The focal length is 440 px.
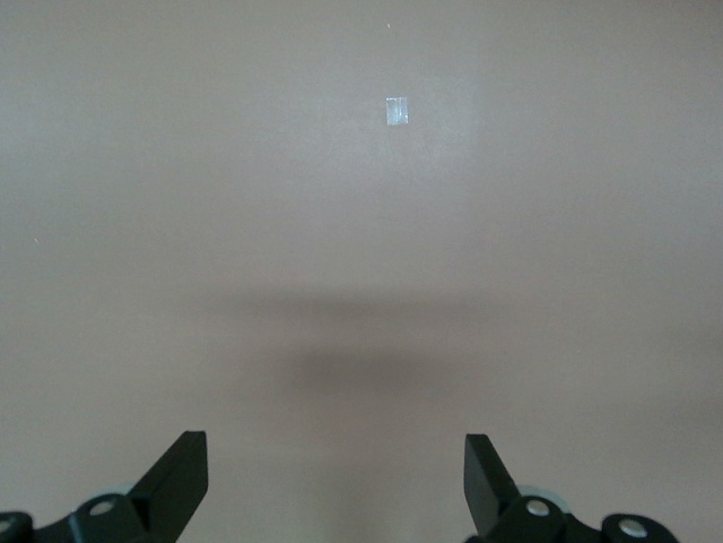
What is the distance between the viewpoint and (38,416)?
0.599 m

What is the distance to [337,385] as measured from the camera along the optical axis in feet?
1.889

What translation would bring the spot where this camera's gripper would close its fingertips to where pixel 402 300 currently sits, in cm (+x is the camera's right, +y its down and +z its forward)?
(5.8, -3.2, 38.6)

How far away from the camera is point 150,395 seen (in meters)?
0.588

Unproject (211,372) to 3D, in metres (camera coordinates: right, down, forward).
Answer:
(-0.203, 0.127, 0.578)

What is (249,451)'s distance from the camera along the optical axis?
60.0 cm

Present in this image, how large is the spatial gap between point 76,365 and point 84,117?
0.321m

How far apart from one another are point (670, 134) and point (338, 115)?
0.384 meters

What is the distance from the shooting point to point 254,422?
1.938ft

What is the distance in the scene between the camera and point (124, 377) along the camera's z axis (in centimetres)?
58.3

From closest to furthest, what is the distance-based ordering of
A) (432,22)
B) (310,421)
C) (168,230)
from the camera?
(432,22) → (168,230) → (310,421)

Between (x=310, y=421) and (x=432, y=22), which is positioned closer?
(x=432, y=22)

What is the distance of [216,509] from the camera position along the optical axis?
620 mm

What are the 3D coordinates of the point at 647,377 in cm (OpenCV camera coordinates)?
(36.5, 13.0, 56.0)

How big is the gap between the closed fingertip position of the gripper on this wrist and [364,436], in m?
0.452

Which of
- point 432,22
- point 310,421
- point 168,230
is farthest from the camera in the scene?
point 310,421

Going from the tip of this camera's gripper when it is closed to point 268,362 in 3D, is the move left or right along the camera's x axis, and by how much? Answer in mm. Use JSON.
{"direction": "left", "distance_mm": 116}

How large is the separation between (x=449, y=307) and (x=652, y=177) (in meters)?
0.282

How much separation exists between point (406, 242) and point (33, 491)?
637 mm

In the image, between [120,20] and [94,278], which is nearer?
[120,20]

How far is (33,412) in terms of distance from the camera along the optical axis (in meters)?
0.598

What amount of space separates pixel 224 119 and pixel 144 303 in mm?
255

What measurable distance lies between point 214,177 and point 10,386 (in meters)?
0.409

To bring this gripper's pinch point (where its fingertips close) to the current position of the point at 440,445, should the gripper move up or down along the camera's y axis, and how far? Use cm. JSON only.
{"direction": "down", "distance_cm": 16.5}

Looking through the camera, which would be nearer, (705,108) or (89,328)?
(705,108)

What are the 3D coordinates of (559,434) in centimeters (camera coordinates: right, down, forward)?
(25.9, 21.1, 57.9)

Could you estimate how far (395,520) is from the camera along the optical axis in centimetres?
61.5
